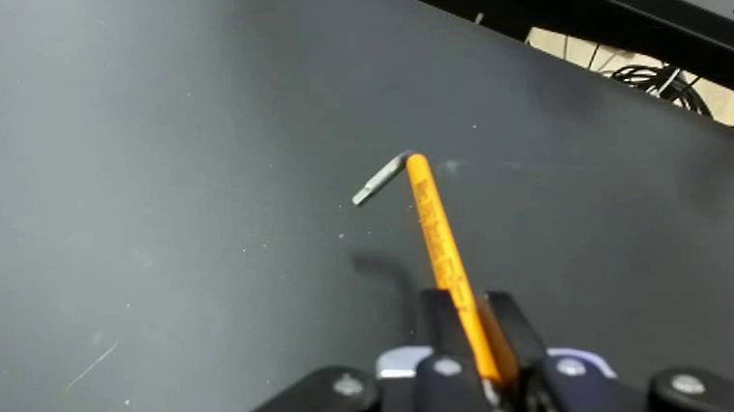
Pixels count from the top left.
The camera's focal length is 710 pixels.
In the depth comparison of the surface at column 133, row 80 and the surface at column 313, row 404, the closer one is the surface at column 313, row 404.
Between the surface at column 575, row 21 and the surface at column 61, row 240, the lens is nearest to the surface at column 61, row 240.
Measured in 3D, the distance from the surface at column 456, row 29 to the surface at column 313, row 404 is 33.4 cm.
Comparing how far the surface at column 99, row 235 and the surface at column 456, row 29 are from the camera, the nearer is the surface at column 99, row 235.
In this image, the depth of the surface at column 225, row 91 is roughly 34.6 cm.
